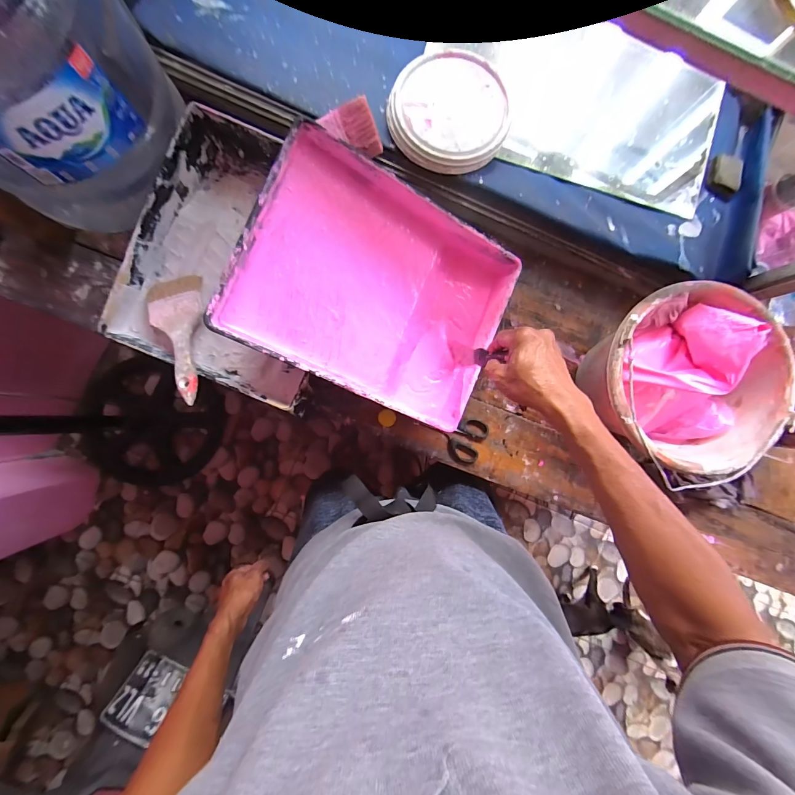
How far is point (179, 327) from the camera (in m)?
0.474
